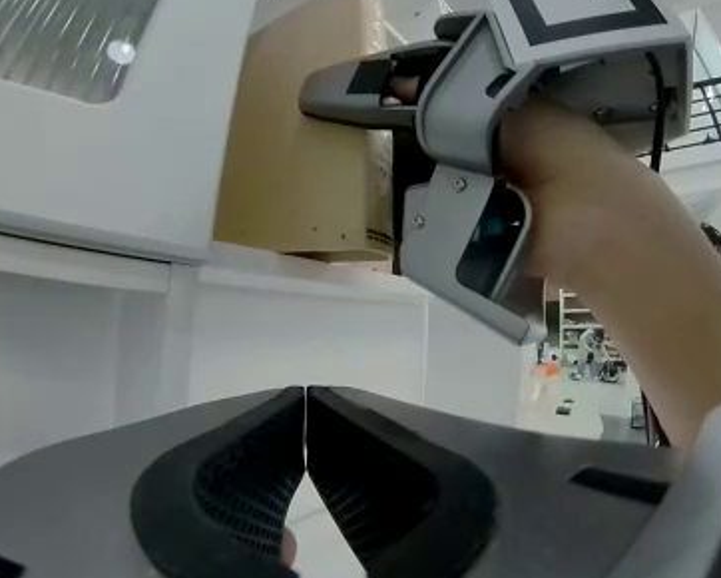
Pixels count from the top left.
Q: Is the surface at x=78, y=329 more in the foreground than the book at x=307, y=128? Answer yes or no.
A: No
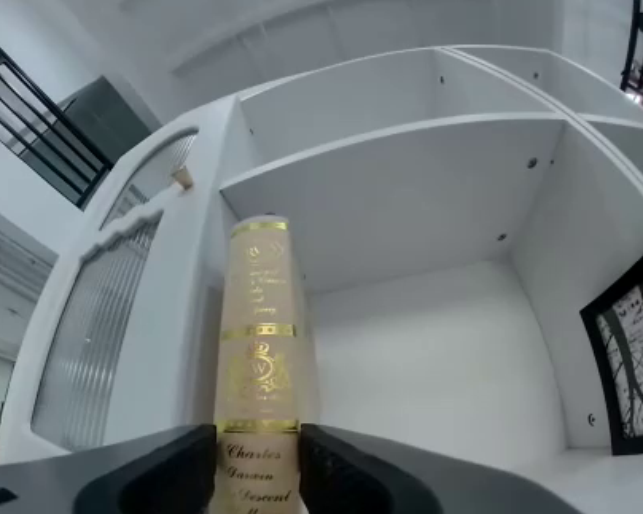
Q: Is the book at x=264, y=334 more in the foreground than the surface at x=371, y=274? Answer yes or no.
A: Yes
